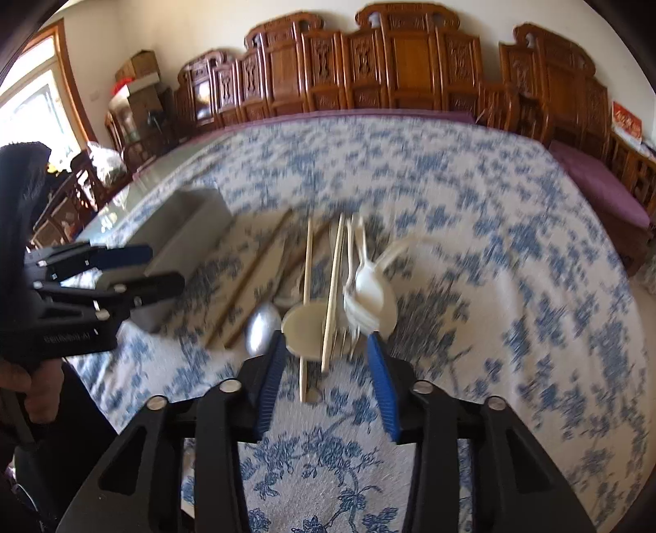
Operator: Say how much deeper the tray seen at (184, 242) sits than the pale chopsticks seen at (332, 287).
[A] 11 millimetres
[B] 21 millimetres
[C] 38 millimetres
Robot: [C] 38 millimetres
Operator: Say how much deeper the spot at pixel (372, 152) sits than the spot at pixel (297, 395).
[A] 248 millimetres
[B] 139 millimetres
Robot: [A] 248 millimetres
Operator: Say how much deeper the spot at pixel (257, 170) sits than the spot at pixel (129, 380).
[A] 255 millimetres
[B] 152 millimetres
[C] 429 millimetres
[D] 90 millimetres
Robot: [A] 255 millimetres
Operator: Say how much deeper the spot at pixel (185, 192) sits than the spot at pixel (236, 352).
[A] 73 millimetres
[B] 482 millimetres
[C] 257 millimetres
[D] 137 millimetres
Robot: [D] 137 millimetres
